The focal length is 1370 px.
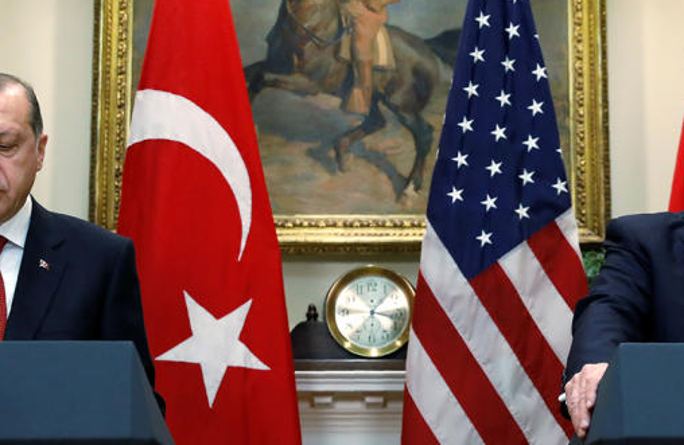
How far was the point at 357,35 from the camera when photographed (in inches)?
191

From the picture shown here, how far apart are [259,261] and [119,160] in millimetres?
986

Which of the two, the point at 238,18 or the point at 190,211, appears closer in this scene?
the point at 190,211

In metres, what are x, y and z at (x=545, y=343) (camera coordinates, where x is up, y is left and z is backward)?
(-0.36, -0.60, -3.98)

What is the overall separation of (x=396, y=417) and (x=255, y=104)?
4.01 ft

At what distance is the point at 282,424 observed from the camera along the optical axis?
12.7 ft

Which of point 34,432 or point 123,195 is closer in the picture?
point 34,432

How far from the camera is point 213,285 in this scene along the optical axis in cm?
394

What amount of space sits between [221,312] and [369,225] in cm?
93

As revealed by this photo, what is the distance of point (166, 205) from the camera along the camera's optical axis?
4.00 m

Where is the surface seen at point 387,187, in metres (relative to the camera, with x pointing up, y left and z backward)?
(0.12, -0.16, -4.75)

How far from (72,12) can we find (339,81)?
0.98 meters

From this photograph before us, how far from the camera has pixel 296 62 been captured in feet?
15.9

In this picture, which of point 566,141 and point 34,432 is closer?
point 34,432

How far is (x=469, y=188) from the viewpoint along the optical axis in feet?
13.5

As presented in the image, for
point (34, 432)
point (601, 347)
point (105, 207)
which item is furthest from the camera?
point (105, 207)

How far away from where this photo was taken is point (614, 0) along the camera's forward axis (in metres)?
4.88

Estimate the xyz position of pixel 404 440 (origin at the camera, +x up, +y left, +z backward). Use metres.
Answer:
(-0.63, -0.18, -3.96)

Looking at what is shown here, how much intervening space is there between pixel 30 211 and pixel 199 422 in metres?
1.40

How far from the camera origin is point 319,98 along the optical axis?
15.8 ft

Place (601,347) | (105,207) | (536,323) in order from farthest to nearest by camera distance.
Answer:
1. (105,207)
2. (536,323)
3. (601,347)

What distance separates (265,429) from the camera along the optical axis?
3.87m

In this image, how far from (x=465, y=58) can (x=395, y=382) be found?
1044 millimetres
